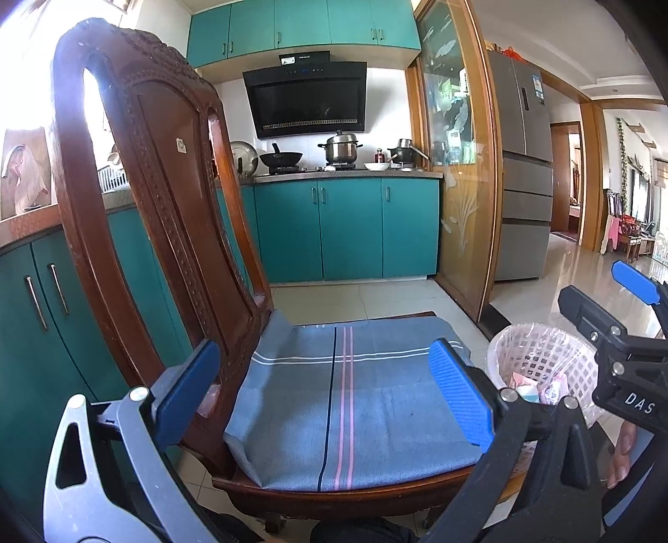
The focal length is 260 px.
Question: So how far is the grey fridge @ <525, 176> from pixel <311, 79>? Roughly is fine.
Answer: Around 1.73 m

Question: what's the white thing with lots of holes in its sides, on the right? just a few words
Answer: a plastic waste basket

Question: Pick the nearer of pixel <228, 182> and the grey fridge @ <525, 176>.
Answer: Pixel <228, 182>

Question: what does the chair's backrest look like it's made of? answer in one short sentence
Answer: it looks like carved, dark reddish-brown wood.

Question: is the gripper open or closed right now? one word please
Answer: open

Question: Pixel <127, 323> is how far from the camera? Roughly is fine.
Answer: Around 0.17 m

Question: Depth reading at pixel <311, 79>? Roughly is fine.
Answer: Around 1.51 m

